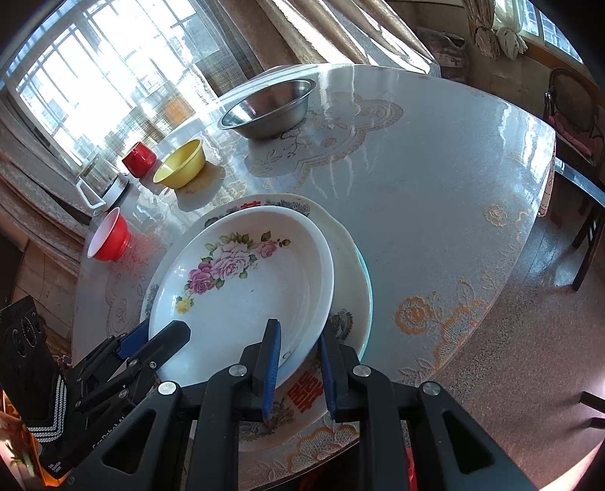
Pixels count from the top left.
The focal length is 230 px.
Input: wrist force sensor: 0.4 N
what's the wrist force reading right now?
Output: The wrist force sensor reads 0.4 N.
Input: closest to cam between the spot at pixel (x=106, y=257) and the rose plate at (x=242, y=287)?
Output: The rose plate at (x=242, y=287)
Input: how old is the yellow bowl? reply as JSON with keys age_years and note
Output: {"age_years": null, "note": "can't tell the bowl's age from a photo"}
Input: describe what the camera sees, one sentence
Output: Gripper jaws are over a floral dish stacked on other dishware on a table with a shiny patterned cover, with several bowls and cups near a bright curtained window.
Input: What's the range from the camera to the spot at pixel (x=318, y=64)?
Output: 0.51 meters
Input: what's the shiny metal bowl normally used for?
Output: It's normally used for holding, mixing or serving food.
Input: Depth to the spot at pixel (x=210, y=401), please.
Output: 0.06 meters
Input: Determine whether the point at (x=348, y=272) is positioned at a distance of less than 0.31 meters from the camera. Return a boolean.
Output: True
